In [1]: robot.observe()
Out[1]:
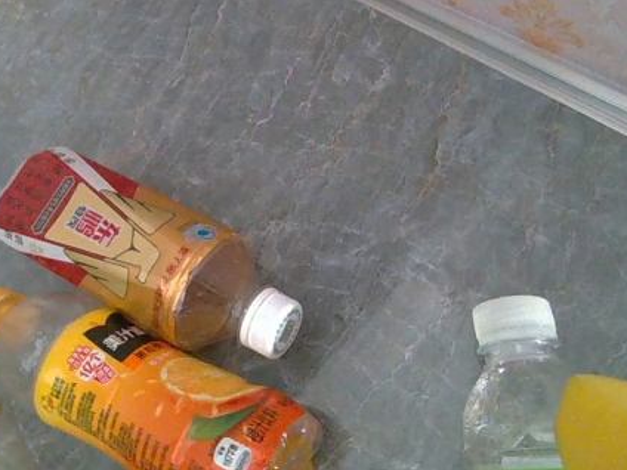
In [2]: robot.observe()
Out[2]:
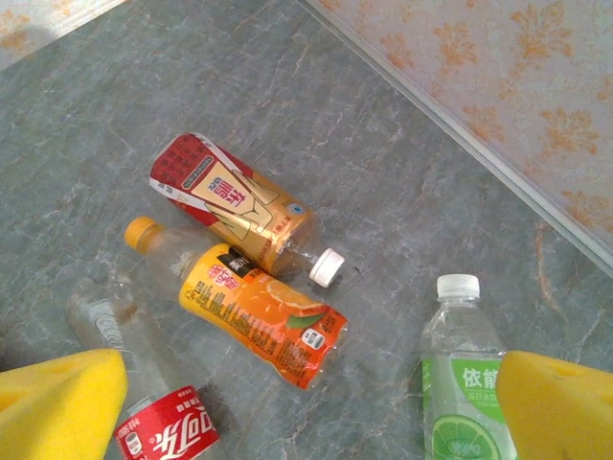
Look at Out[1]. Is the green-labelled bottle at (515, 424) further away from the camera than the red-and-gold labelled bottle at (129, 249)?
nope

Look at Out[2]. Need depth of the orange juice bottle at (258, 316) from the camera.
around 10.8 inches

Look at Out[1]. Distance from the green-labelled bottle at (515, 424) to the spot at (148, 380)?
around 6.0 inches

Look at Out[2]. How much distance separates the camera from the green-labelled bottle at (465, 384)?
around 10.0 inches

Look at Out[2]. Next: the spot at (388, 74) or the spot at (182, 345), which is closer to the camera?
the spot at (182, 345)

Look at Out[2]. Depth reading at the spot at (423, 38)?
around 16.5 inches

